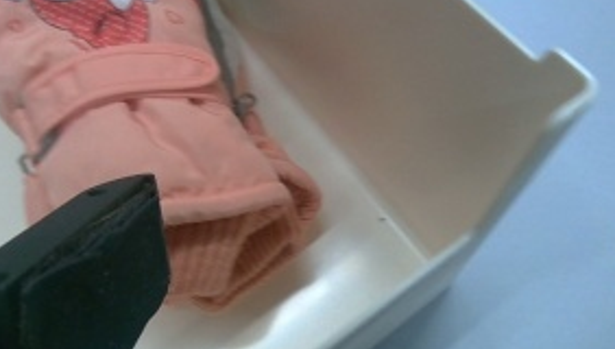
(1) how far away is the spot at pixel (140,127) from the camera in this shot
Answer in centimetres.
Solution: 16.6 centimeters or so.
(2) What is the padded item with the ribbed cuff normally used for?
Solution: Keeping hands warm
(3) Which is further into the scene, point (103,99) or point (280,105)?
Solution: Point (280,105) is further away.
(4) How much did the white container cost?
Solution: The photo doesn't show what the white container cost, so I can't tell.
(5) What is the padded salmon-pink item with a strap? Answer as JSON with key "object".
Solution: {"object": "winter glove"}
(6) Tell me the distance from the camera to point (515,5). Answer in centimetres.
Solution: Roughly 30.1 centimeters from the viewpoint.
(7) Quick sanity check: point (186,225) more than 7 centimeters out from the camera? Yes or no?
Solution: yes
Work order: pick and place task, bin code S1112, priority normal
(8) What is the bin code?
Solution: The bin code is S1112.
